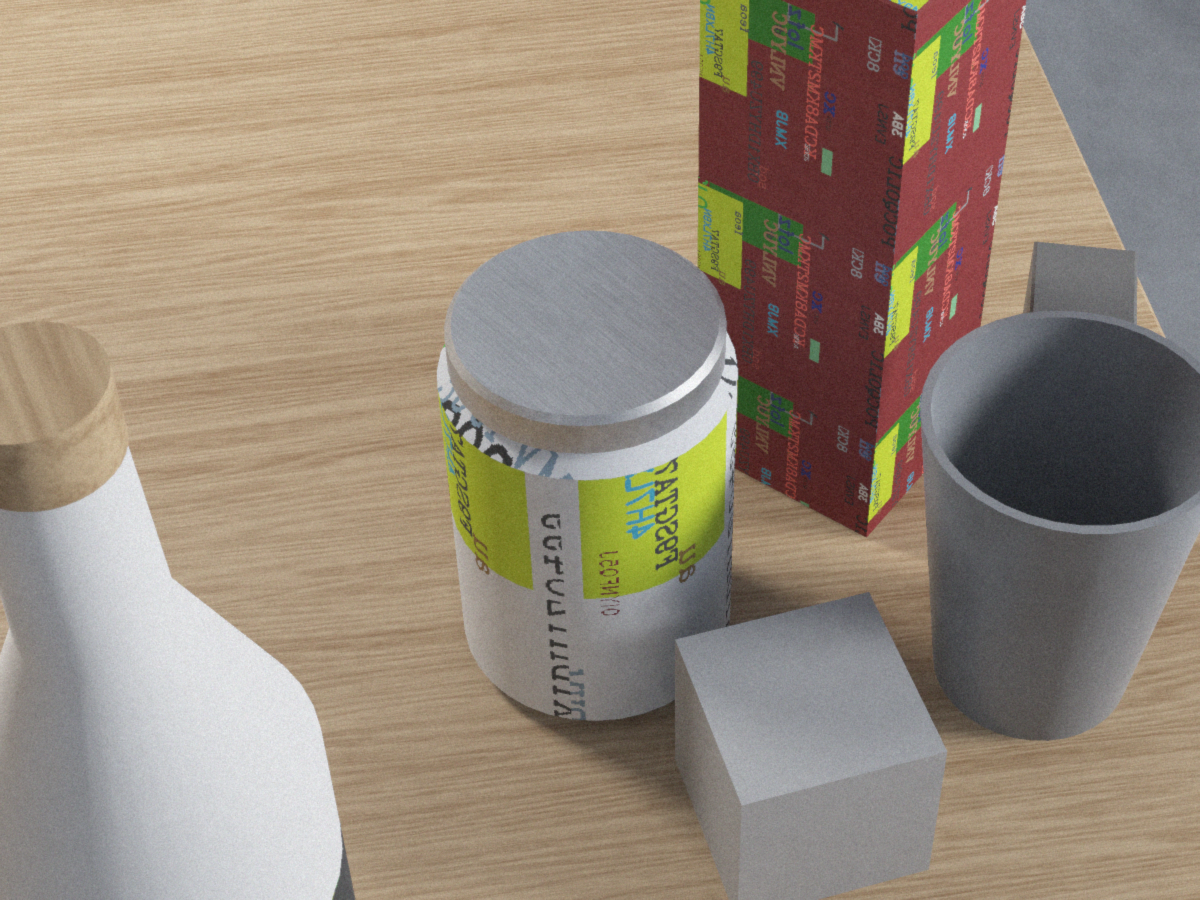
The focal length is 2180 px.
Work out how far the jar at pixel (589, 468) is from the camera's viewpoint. About 60.3 cm.
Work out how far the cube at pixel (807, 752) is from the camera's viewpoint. About 60.8 cm.
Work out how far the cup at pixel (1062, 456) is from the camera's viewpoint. About 68.2 cm.
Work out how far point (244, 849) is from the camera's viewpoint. About 43.6 cm.
